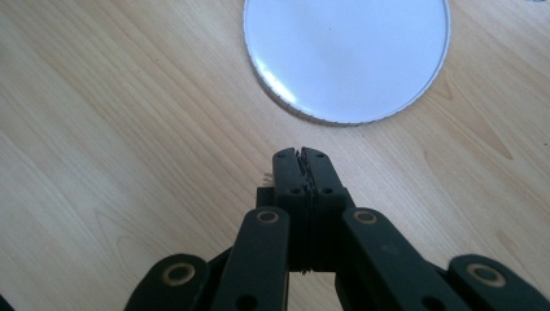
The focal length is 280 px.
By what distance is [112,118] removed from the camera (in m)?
0.235

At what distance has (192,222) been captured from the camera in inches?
9.12

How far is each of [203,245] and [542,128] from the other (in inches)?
11.96

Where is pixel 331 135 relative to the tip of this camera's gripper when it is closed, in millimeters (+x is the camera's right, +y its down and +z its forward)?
(39, -23, 124)

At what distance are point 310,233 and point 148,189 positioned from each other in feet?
0.621

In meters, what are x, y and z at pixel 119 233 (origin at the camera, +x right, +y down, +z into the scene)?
(-0.127, 0.065, 0.231)

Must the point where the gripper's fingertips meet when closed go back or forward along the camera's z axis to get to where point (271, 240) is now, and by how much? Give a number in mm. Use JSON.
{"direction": "back", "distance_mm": 49}

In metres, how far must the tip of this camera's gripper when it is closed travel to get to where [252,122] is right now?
0.131

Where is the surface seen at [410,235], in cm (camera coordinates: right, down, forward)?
(11.3, 6.7, 23.4)

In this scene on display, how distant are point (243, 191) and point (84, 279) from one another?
5.82 inches

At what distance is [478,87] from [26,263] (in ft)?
1.329

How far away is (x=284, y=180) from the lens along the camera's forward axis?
0.089m

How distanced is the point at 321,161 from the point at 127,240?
7.80 inches

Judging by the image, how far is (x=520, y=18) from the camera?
0.244 m

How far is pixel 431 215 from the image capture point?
0.769ft

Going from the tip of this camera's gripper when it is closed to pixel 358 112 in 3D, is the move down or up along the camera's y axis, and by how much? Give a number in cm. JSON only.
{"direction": "up", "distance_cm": 4.1}

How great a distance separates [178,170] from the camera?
0.234 meters

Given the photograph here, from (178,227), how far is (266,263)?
0.642 feet

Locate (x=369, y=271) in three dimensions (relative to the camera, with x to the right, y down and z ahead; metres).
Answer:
(0.019, 0.023, 0.056)

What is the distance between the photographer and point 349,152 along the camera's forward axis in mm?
236

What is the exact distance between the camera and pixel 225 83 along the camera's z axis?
0.237 meters

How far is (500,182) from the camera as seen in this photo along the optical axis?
237 mm
